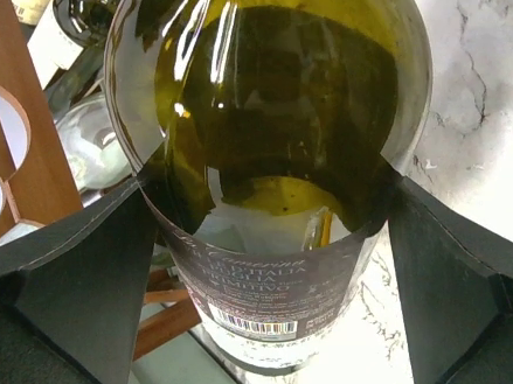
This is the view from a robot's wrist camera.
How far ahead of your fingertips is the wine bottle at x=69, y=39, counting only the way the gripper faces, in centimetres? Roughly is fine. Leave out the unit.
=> 22
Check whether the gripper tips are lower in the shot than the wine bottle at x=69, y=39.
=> yes
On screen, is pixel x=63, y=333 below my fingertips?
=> yes
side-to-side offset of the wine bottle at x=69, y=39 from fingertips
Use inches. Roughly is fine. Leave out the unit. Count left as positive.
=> +7
